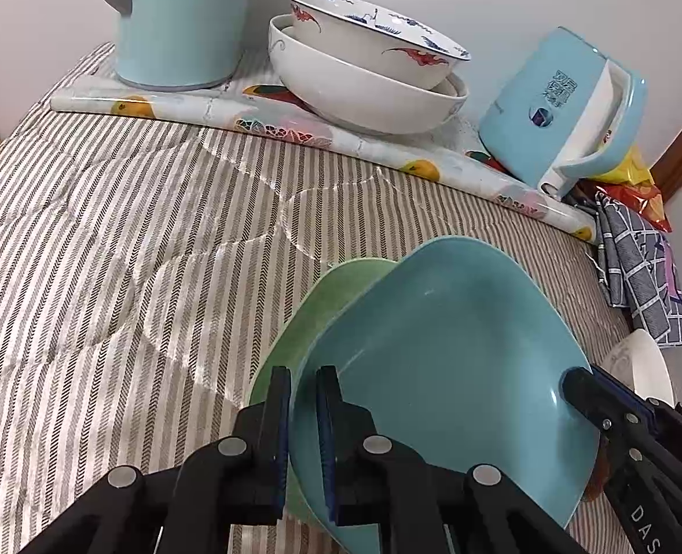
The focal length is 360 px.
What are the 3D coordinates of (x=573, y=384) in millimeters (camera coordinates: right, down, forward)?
(119, 52, 146)

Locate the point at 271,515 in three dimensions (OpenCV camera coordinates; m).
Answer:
(-0.014, 0.051, 0.063)

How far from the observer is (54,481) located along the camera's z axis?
0.104 m

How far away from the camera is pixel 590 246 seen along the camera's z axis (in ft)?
1.279

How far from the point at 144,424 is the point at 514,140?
43.1cm

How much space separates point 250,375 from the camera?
0.560 feet

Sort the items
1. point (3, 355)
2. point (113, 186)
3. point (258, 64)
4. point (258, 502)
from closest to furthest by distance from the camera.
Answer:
point (258, 502) < point (3, 355) < point (113, 186) < point (258, 64)

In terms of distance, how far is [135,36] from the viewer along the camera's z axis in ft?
0.703

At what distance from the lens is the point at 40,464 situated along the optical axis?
0.343 ft

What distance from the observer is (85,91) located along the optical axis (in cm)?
21.2

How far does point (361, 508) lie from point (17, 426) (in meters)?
0.169

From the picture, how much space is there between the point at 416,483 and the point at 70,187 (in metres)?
0.256

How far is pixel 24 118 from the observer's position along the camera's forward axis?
0.198 meters

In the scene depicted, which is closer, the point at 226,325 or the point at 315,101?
the point at 226,325

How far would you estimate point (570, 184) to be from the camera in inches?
14.44

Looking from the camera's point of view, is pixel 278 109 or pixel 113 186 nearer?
pixel 113 186

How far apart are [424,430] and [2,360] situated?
0.216 meters
